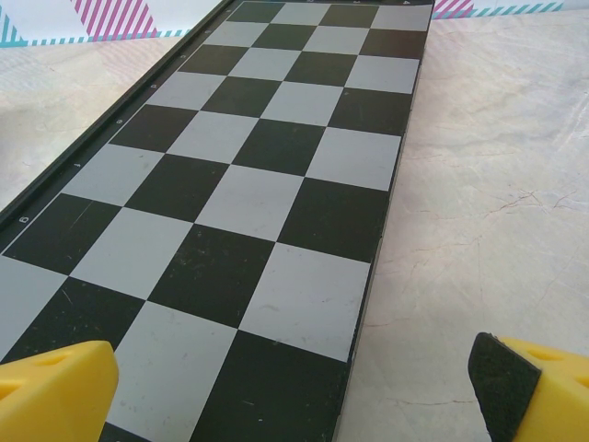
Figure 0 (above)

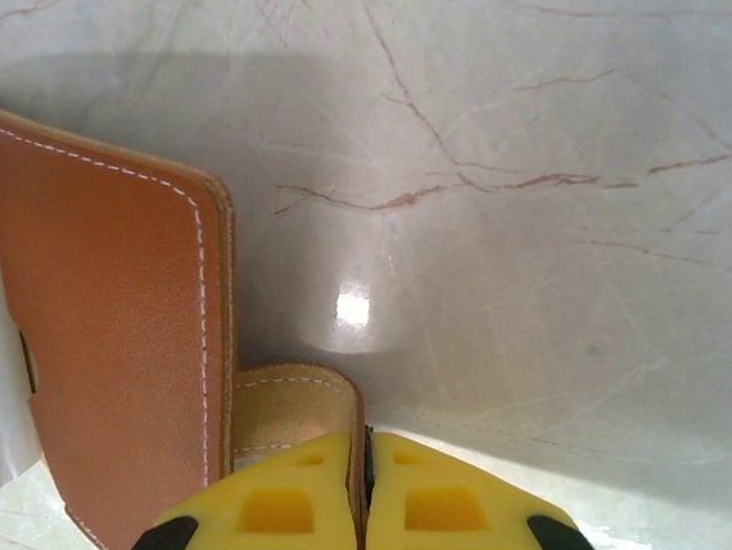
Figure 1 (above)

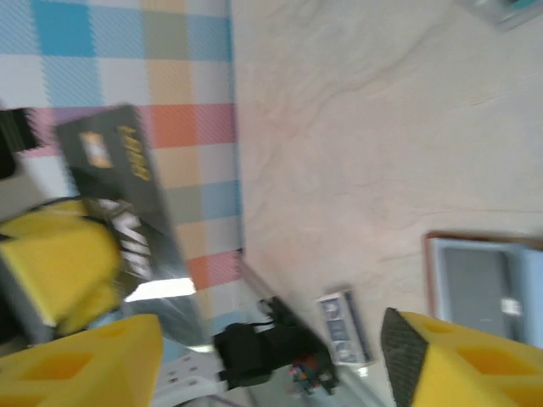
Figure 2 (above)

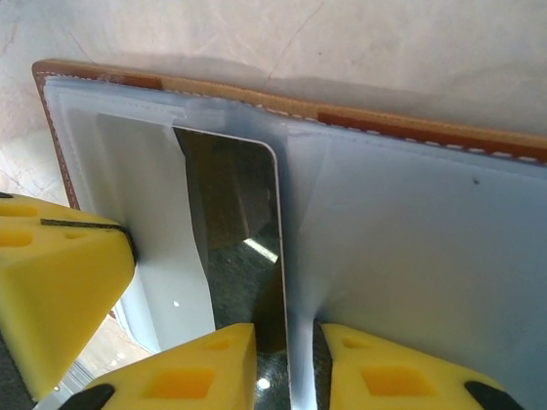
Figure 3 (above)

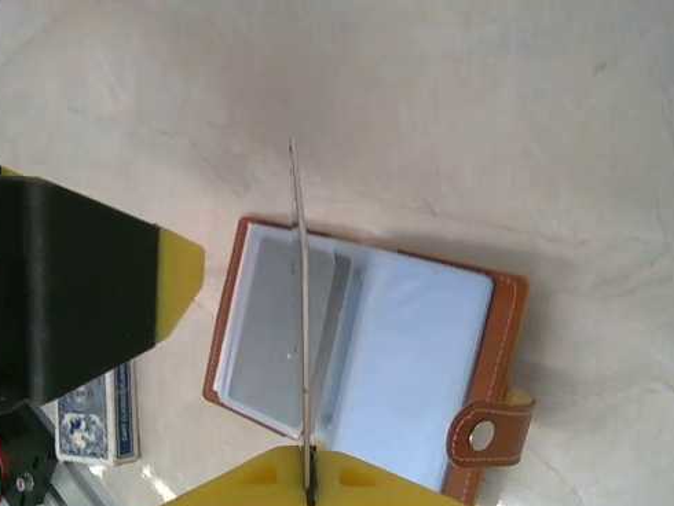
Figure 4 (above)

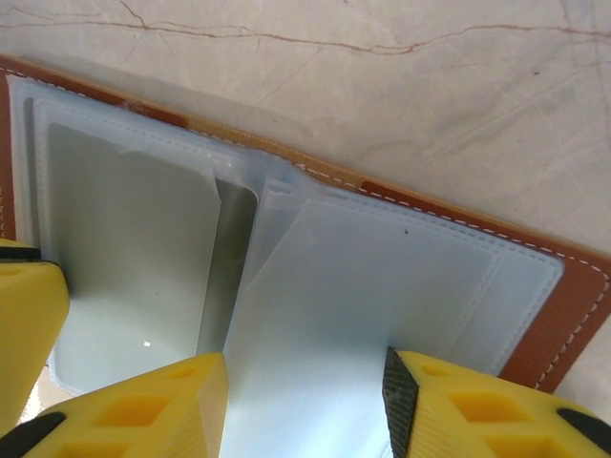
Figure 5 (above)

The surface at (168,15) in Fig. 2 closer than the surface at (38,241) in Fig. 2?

no

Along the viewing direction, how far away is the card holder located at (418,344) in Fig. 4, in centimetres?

22.1 centimeters

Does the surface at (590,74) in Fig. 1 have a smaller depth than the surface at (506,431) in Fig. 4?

yes

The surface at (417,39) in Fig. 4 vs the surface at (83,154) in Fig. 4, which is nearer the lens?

the surface at (417,39) in Fig. 4

